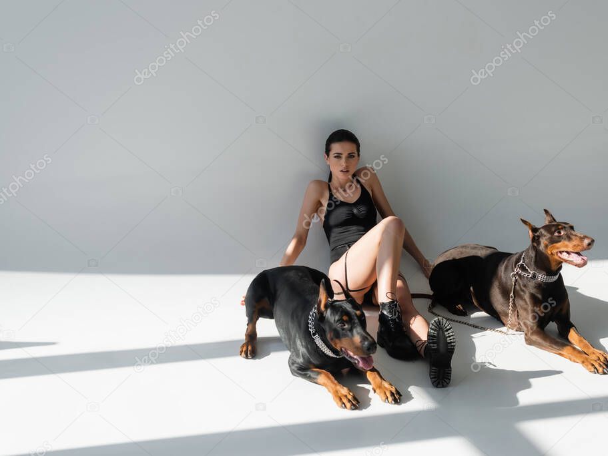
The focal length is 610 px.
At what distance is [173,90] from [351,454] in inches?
98.5

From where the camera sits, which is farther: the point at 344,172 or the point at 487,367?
the point at 344,172

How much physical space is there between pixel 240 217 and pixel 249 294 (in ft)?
3.56

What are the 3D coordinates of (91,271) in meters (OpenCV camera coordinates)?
(-1.36, 0.28, 3.94)

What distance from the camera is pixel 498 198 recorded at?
13.8 feet

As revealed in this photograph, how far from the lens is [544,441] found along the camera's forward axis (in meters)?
2.32

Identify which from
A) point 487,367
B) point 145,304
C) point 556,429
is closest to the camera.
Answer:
point 556,429

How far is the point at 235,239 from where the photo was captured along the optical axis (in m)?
4.10

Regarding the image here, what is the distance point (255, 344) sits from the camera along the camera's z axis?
305 centimetres

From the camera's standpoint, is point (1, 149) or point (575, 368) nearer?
point (575, 368)

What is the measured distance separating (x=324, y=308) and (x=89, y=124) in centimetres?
223

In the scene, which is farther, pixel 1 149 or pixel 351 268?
pixel 1 149

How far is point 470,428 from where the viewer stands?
7.92 ft

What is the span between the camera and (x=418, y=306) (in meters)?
3.48

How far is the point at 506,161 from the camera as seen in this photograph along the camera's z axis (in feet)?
13.6

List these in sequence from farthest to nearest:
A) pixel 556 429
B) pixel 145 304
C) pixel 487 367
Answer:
pixel 145 304 > pixel 487 367 > pixel 556 429

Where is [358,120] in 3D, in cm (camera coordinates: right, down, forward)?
(35, -69, 396)

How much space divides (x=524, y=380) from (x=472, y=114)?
1.94 metres

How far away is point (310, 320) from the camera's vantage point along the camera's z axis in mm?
2640

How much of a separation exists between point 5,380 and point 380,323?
1780mm

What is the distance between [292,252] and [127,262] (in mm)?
1174

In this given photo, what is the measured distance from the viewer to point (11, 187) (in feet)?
13.3

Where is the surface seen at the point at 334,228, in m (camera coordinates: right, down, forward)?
(0.18, 0.00, 3.67)
